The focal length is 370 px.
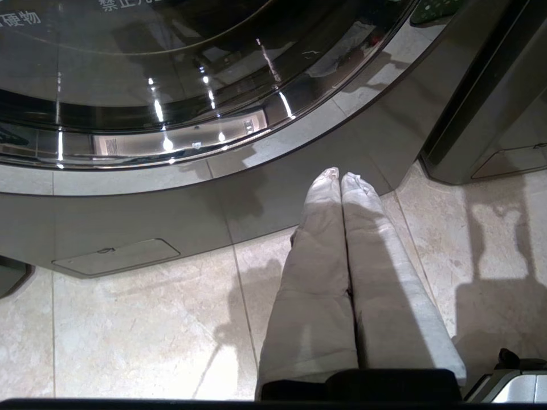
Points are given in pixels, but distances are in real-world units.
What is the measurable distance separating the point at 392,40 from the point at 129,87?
0.22m

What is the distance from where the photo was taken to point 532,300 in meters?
0.63

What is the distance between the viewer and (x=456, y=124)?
557mm

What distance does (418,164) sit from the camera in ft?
2.44

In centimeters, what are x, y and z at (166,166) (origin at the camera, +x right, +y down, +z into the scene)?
(-10.2, -3.7, 36.9)

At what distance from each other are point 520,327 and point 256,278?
47.9 centimetres

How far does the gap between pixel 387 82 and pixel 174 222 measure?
1.106 feet

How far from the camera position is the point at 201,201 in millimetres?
491

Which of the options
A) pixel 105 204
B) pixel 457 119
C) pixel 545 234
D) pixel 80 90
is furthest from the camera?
pixel 545 234

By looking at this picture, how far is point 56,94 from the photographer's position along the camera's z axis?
0.30 meters

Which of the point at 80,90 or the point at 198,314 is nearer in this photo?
the point at 80,90

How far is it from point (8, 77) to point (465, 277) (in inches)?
27.36

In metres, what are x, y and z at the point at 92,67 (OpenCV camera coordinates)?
(-0.129, -0.099, 0.279)

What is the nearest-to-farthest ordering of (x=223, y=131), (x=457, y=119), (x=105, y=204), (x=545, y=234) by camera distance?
(x=223, y=131) → (x=105, y=204) → (x=457, y=119) → (x=545, y=234)

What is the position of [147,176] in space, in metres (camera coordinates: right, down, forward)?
(-0.124, -0.029, 0.381)

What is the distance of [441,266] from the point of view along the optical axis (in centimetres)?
66.6

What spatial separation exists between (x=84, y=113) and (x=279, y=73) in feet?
0.55

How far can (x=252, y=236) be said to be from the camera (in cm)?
68.2

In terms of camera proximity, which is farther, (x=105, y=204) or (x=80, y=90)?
(x=105, y=204)

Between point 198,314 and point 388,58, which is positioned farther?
point 198,314

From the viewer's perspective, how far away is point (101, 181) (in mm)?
369

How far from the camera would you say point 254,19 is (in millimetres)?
279

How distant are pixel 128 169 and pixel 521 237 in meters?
0.69
